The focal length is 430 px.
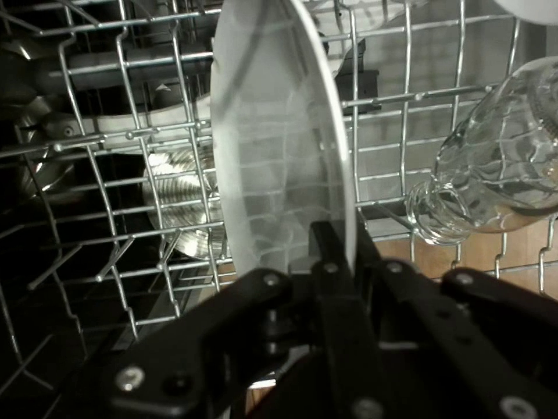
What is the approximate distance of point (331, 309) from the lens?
0.10 meters

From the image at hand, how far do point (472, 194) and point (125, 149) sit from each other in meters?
0.25

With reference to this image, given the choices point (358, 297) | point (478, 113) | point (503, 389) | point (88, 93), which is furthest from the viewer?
point (88, 93)

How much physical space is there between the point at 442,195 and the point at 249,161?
140 millimetres

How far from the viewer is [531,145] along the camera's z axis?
0.22 meters

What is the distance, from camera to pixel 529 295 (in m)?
0.12

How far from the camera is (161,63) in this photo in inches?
12.25

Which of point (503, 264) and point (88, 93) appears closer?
point (88, 93)

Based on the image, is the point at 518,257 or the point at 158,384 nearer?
the point at 158,384

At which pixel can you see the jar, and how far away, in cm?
(535,145), 22.1 cm

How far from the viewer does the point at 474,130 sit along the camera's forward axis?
0.826 ft

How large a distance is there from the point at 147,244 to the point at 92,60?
16.8 cm

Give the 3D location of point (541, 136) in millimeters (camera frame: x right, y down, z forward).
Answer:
(130, -36, 217)

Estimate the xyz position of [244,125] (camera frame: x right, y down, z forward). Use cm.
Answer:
(-1.9, -4.7, 23.9)

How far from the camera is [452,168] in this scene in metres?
0.28

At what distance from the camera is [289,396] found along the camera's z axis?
83mm

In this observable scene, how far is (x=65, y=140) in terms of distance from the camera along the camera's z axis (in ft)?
1.03

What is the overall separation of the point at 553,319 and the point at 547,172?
0.15m
